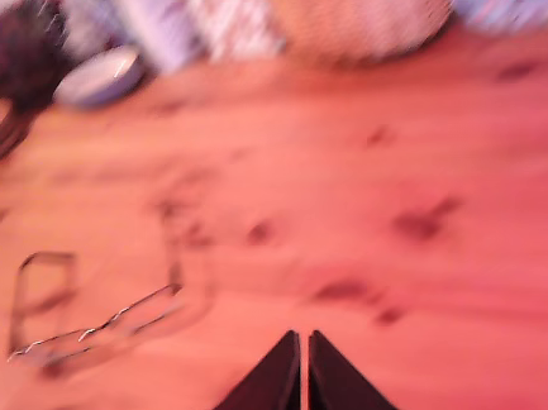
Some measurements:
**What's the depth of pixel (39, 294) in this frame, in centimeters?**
51 cm, roughly.

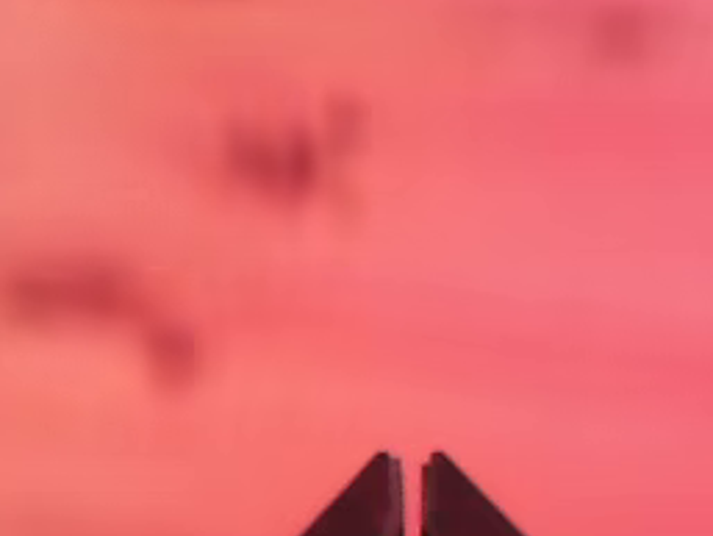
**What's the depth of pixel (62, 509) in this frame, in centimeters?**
29 cm, roughly.

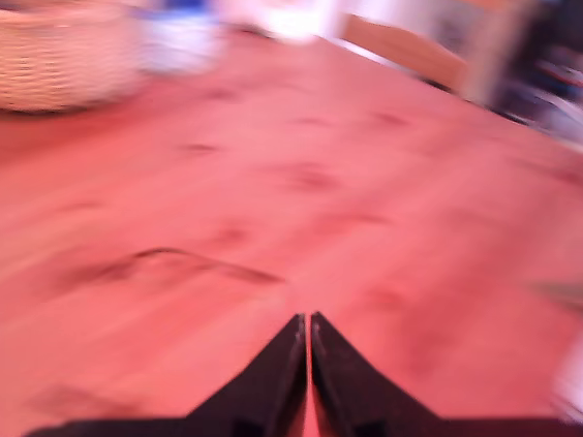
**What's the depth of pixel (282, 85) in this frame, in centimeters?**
68 cm, roughly.

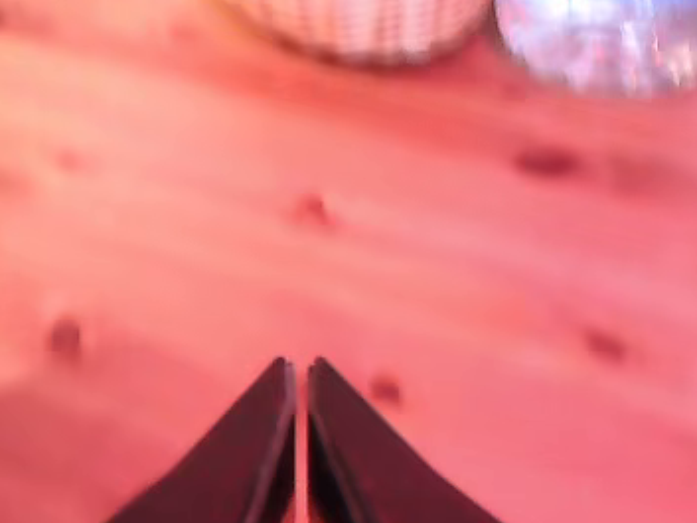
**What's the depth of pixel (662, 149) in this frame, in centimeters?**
54 cm, roughly.

